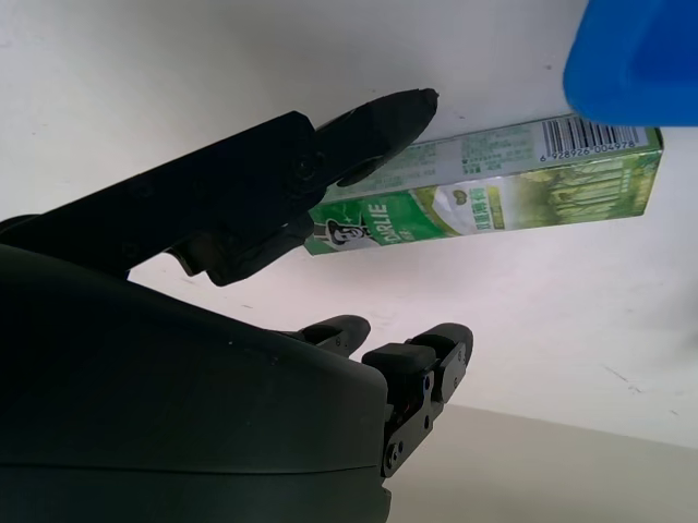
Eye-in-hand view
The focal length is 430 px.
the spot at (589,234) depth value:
22.5 cm
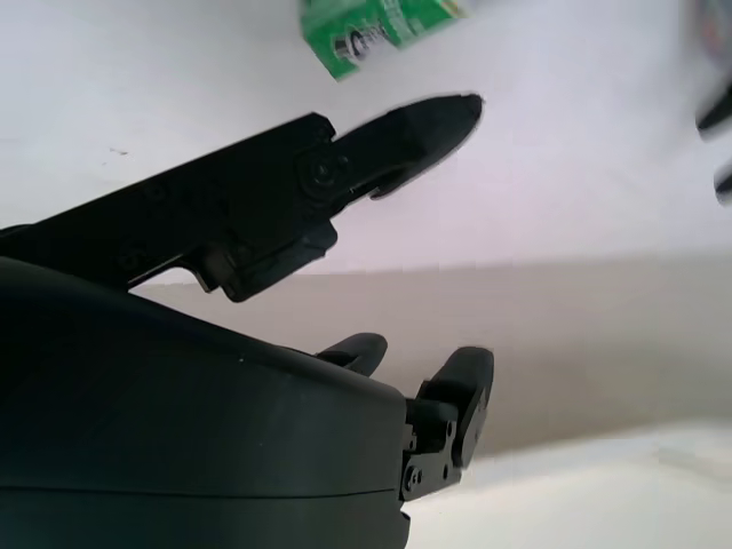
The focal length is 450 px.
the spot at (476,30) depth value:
27.7 cm
